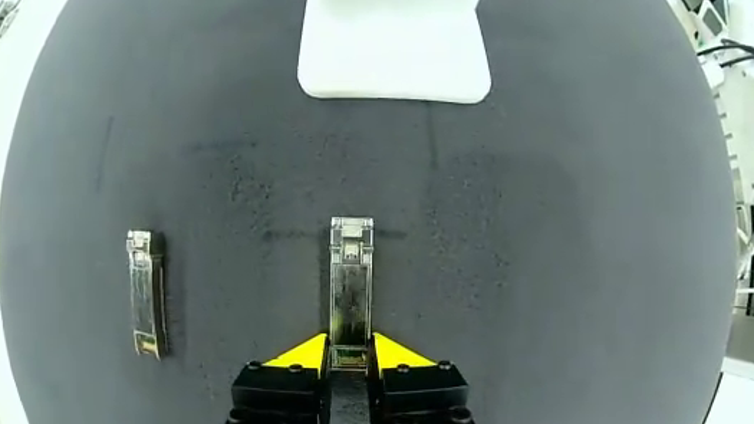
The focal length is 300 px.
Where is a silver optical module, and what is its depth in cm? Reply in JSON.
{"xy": [351, 275], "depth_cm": 10.6}
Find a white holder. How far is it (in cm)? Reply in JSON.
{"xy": [395, 48], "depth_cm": 11.1}
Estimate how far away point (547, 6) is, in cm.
11.9
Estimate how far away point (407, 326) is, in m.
0.106
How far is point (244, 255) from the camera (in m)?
0.110
